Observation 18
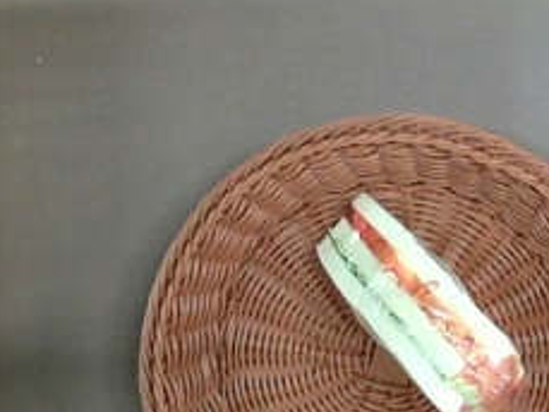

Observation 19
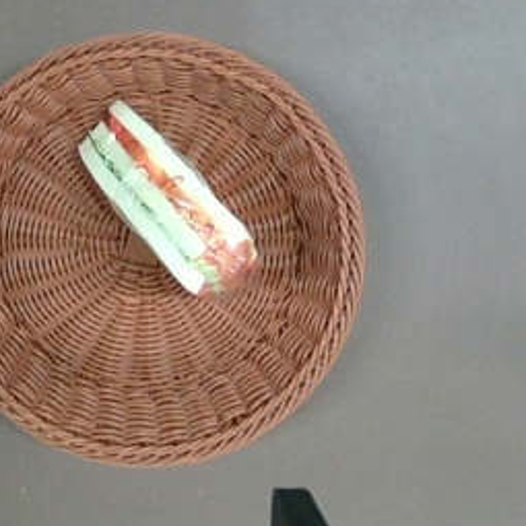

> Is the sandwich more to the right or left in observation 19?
left
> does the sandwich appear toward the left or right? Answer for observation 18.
right
